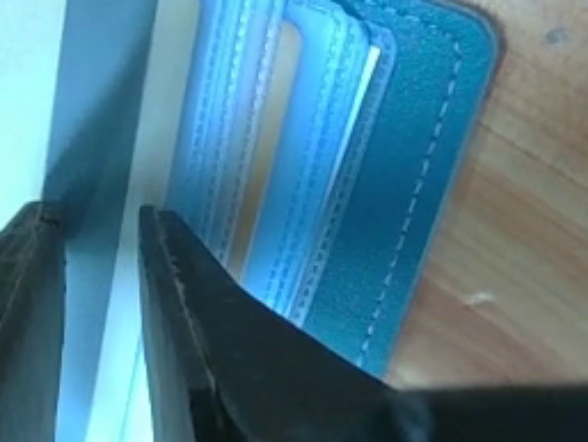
1. What's the 3D distance the surface at (113, 395) to the surface at (51, 255)? Roughly is fine.
about 4 centimetres
2. Seen from the camera, which is farther off, the surface at (202, 58) or the surface at (113, 395)?
the surface at (113, 395)
3. How far is the surface at (65, 150) from where the picture was taken? Roughly is fine.
about 14 centimetres
4. What's the straight distance from the surface at (202, 58) over to the surface at (392, 358)? Roughly is fine.
about 5 centimetres
